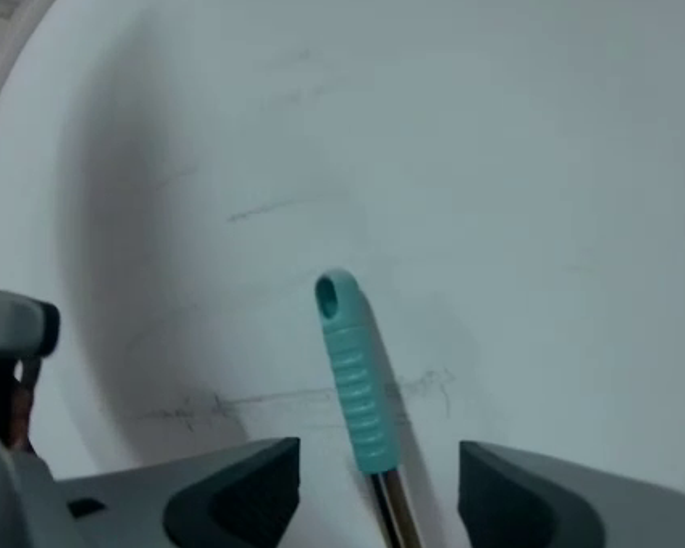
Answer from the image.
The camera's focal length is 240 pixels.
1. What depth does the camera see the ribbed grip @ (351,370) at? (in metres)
0.101 m
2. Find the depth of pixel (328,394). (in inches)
5.2 in
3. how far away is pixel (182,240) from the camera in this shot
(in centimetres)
14.9 cm
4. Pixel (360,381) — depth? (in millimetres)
100 mm
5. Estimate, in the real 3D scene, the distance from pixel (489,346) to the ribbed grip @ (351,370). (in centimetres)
7.6 cm
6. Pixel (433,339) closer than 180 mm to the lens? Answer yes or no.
Yes
